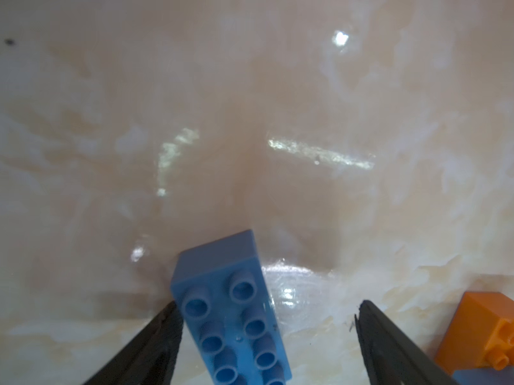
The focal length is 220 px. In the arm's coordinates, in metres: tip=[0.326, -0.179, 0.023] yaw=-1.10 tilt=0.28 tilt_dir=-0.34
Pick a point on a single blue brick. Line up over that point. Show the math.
Single blue brick: at (231, 317)
Where the gripper would land: (273, 310)
Gap right in the picture ≈ -0.018 m
Gap up in the picture ≈ 0.011 m (measured parallel to the ground, though from here the point appears below the landing spot)
Picture right, in the arm's axes = (cos(yaw), sin(yaw)) = (cos(-1.10), sin(-1.10)) = (0.454, -0.891)
Picture up, in the arm's axes = (-sin(yaw), cos(yaw)) = (0.891, 0.454)
Move = gap right × picture right + gap up × picture up = -0.018 × (0.454, -0.891) + 0.011 × (0.891, 0.454) = (0.002, 0.021) m
Target = tip + move = (0.326, -0.179) + (0.002, 0.021) = (0.328, -0.158) m
Distance to move = √(0.002² + 0.021²) = 0.021 m
Lined up before the move (within 0.02 m)? 0.021 ≥ 0.02, so no
